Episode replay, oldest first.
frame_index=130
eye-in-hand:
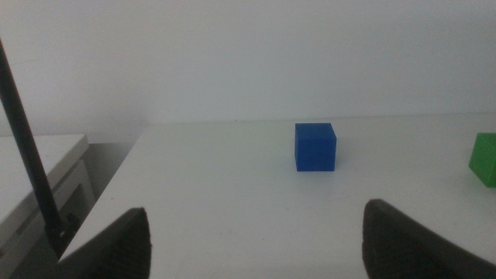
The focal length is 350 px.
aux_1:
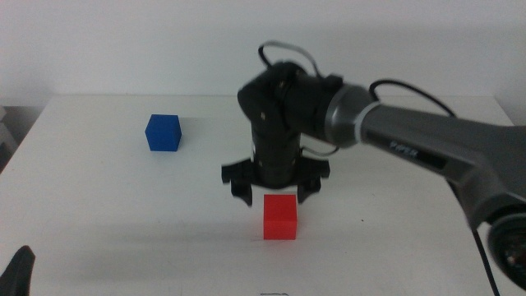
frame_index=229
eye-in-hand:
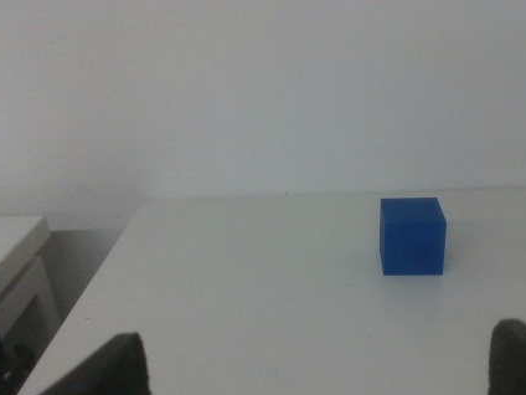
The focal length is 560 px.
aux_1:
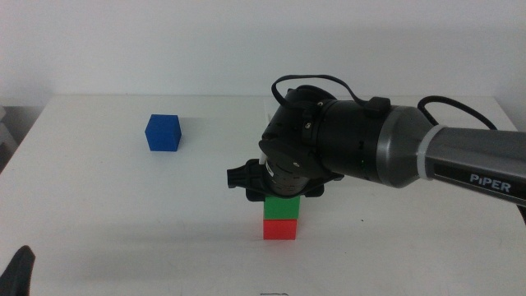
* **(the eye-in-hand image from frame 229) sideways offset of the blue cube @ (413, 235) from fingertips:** 8.6 centimeters right
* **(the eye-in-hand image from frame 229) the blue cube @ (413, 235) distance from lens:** 46.4 centimeters
